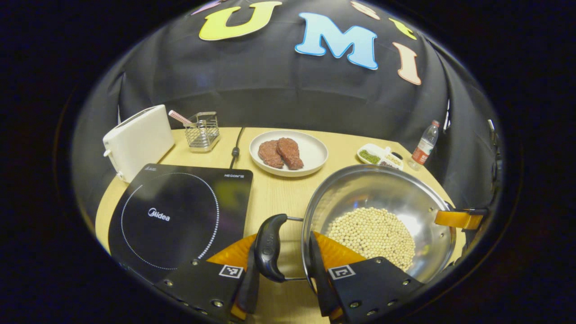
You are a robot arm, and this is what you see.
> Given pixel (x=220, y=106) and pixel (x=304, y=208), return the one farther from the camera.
That's pixel (x=220, y=106).
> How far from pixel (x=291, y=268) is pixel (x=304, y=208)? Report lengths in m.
Close to 0.14 m.
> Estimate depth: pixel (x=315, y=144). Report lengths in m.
0.44 m from the camera.
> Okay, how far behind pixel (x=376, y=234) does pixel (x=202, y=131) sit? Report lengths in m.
0.20 m more distance.
